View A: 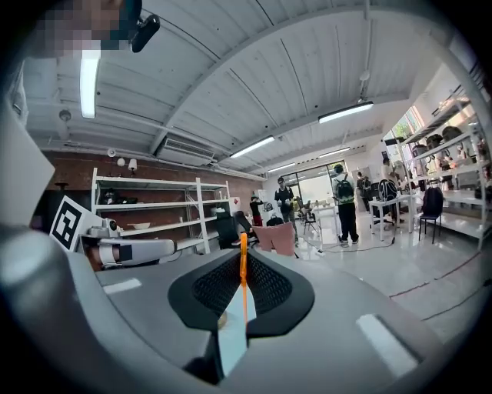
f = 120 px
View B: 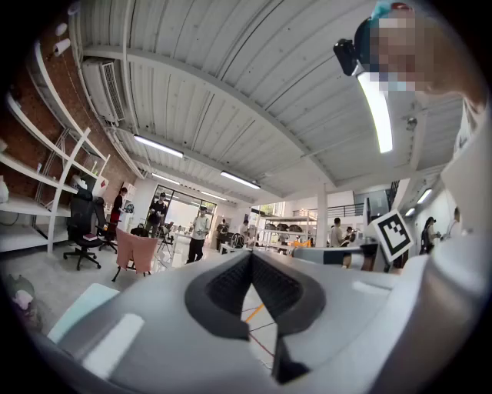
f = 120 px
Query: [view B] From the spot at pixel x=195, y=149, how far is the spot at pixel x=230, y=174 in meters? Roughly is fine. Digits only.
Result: 1.1
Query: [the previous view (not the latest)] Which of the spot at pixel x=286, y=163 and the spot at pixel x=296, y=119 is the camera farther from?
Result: spot at pixel x=286, y=163
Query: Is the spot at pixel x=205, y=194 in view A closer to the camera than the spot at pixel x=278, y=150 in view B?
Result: no
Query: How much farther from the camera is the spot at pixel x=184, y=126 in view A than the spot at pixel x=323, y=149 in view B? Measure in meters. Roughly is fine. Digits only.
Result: 0.4
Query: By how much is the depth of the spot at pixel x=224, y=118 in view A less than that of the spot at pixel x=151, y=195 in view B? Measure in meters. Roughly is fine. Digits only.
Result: 2.4
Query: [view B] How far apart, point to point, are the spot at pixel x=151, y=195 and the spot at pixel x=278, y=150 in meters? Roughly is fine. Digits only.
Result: 5.5
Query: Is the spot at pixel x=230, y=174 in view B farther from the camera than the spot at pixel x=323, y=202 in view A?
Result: no
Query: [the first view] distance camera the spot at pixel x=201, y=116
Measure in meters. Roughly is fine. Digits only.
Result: 1.8
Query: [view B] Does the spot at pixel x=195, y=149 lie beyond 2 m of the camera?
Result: yes
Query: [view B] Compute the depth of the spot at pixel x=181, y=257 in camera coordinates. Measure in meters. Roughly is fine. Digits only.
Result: 3.1
